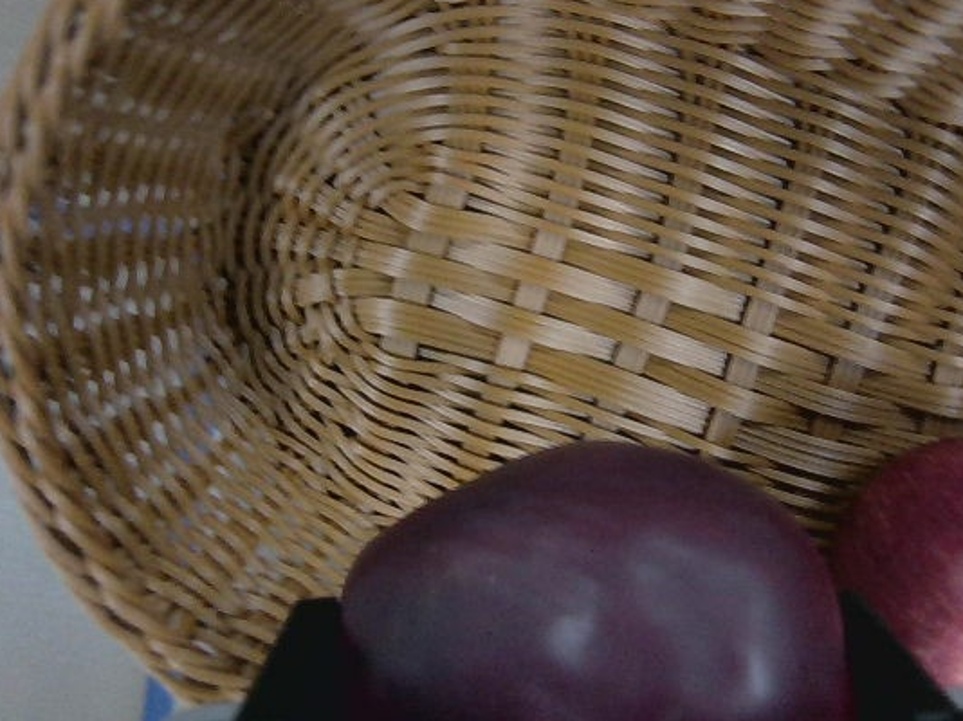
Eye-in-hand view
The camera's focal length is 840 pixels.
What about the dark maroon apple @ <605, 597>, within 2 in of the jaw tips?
yes
